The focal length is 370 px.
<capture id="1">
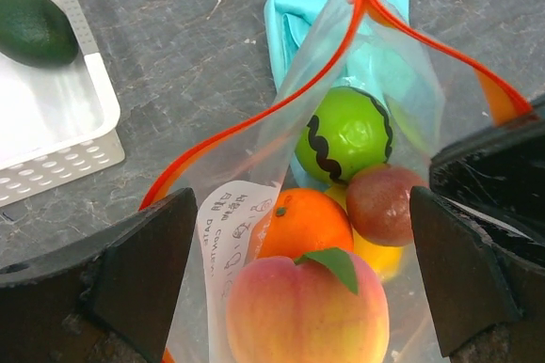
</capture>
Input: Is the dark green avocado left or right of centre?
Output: left
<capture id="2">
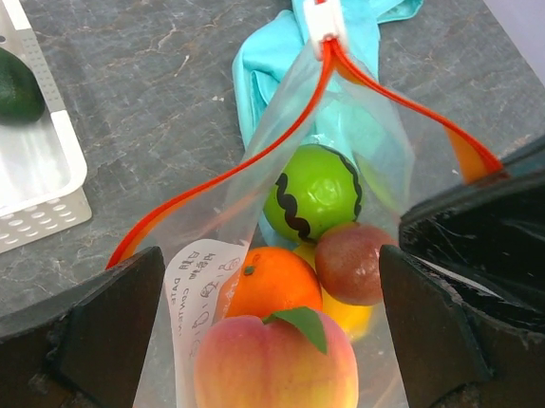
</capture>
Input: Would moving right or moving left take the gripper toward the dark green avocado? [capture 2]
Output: left
